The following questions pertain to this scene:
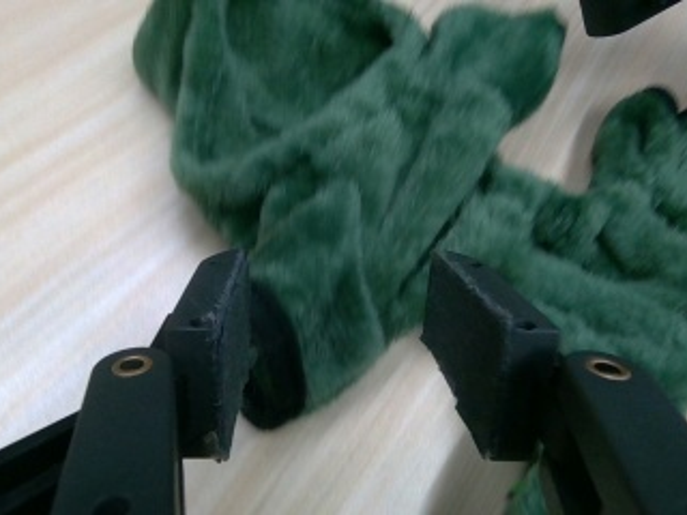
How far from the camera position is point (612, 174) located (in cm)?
22.1

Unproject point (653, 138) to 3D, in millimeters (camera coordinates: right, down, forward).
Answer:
(140, -54, 225)

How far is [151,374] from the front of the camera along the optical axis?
64mm

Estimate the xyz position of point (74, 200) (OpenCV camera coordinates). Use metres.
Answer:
(-0.107, -0.023, 0.174)

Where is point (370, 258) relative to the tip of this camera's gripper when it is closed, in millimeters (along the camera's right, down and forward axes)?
(9, -6, 43)

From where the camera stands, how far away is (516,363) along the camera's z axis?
75 millimetres

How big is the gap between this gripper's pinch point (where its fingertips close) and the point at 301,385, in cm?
4.3

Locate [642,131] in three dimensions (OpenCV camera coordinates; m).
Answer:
(0.138, -0.058, 0.229)

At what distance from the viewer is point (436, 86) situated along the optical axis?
0.572 feet

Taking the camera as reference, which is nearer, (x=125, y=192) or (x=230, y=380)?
(x=230, y=380)

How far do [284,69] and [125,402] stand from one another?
0.179 m

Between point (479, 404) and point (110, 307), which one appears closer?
point (479, 404)

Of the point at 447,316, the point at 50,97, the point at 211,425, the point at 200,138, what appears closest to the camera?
the point at 211,425

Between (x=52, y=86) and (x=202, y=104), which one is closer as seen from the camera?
(x=202, y=104)

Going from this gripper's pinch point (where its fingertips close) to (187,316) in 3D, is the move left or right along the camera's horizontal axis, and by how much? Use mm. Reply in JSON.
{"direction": "left", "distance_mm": 24}

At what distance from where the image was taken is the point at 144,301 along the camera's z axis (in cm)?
16.3

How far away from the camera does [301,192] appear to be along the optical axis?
158 millimetres

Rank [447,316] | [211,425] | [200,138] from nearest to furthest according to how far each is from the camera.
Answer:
[211,425] < [447,316] < [200,138]

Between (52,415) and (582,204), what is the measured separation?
0.680ft

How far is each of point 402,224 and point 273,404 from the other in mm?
73

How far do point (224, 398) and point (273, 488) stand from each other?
0.087 m

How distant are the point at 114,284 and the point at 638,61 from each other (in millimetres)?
307

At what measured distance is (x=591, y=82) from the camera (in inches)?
10.57

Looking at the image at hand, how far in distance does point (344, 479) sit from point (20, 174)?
0.169m

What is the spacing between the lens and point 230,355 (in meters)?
0.080

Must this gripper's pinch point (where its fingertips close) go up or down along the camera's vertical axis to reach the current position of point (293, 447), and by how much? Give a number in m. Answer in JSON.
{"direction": "down", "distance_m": 0.056}

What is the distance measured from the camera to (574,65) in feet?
0.893
